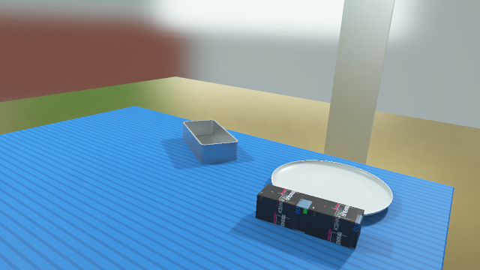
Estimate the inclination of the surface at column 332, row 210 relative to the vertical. Around 90°
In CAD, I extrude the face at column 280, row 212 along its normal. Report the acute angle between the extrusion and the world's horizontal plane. Around 0°
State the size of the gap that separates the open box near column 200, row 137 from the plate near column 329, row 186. Around 4 inches
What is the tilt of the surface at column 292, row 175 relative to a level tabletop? Around 7°
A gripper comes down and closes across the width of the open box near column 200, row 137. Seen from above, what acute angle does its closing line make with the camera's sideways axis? Around 23°
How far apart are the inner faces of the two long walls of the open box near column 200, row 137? Around 3 inches
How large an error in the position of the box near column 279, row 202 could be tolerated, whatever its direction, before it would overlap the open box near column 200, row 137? Around 8 inches
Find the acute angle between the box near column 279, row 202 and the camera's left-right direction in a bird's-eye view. Around 28°
